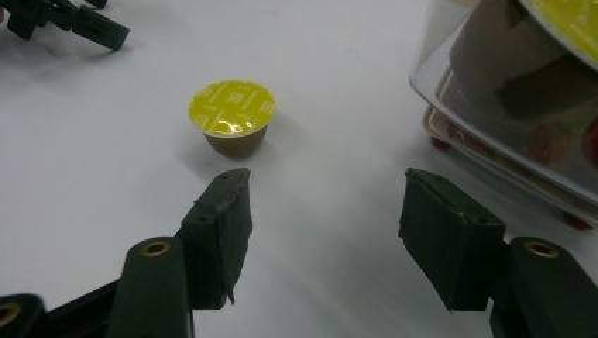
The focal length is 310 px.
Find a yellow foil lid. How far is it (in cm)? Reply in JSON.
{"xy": [232, 109], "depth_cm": 18.6}
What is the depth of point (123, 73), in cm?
26.3
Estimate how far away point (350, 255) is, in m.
0.170
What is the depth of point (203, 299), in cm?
7.4
